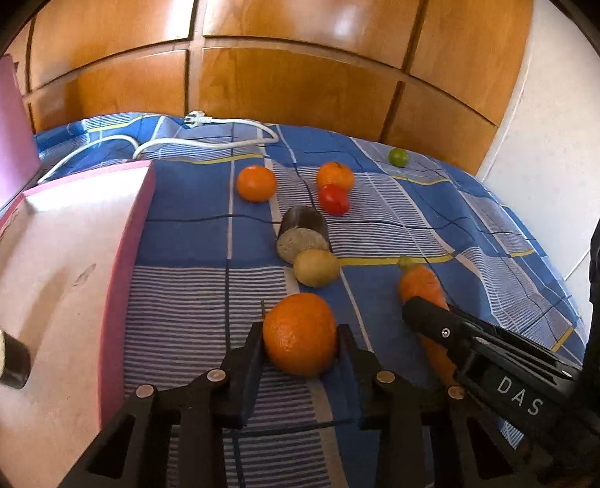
Query: Judging by depth only, is the spot at (346, 377) nearer to the viewer than the spot at (419, 136)?
Result: yes
Query: dist the spot at (233, 148) to the spot at (346, 377), in centimeters? Leave out the unit.
Result: 27.4
Query: Which of the spot at (233, 148) and the spot at (111, 179) is the camera farther from?
Result: spot at (233, 148)
Query: what's the real distance the spot at (111, 179) to the spot at (350, 442)
Give it in centimeters. Leave out the unit.
Result: 27.3
Query: Straight-line distance, the spot at (481, 174) to the spot at (419, 136), in centimeters? Leave out the unit.
Result: 30.1
Query: What is the distance between the camera and the spot at (481, 174), in centimeters? Leave out the unit.
Result: 57.3
Query: What's the distance to the spot at (350, 442) from the camera position, in centimeters? Leave out the unit.
Result: 8.4
